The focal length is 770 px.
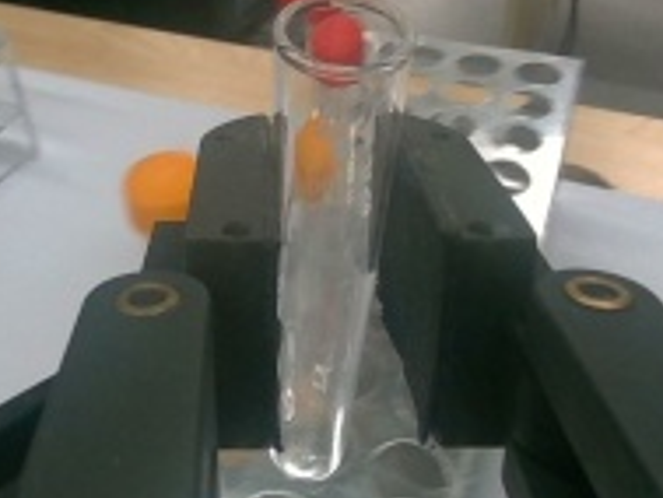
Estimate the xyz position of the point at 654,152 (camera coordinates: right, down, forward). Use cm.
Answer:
(17.6, -5.3, 42.8)

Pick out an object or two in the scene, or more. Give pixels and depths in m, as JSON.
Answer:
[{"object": "metal tube rack", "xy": [485, 85], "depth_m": 0.302}]

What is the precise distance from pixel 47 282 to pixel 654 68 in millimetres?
1735

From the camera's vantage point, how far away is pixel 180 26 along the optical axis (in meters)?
1.617

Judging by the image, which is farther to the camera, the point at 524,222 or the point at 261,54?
the point at 261,54

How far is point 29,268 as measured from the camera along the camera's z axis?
1.101 feet

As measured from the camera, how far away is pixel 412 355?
90mm

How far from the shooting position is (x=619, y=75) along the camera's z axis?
1.750 meters

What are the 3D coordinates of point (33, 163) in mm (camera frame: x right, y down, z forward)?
(-158, -45, 390)

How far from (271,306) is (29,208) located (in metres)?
0.319

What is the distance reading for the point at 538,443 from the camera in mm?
80

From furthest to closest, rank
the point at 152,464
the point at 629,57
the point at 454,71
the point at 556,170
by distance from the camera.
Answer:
1. the point at 629,57
2. the point at 454,71
3. the point at 556,170
4. the point at 152,464

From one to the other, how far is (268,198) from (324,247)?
0.012 meters

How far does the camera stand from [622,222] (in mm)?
357

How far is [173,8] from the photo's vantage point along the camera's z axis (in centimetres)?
158.2

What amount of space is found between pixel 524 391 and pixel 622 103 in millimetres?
1731

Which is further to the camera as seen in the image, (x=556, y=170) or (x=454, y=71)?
(x=454, y=71)

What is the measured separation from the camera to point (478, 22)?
1.936 m
